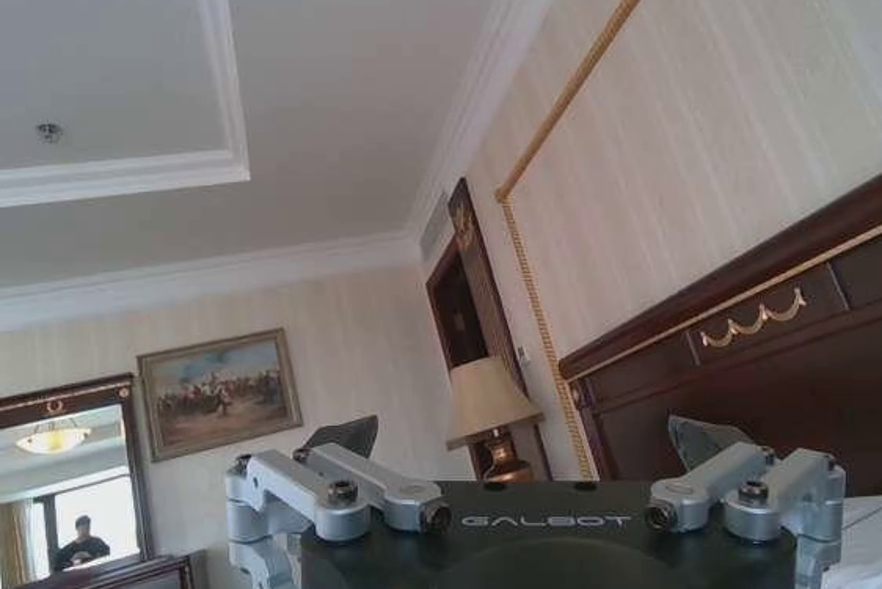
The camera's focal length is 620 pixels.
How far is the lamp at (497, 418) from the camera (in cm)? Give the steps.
Real size ≈ 32.9 cm
Edges: (452, 416), (529, 420)
Apparent size = √((529 − 452)² + (420 − 416)²) = 77 px
Distance = focal length × real size / apparent size = 620 × 32.9 / 77 = 264.9 cm
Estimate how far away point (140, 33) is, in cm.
214.4
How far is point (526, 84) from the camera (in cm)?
234.3
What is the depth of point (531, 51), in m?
2.260
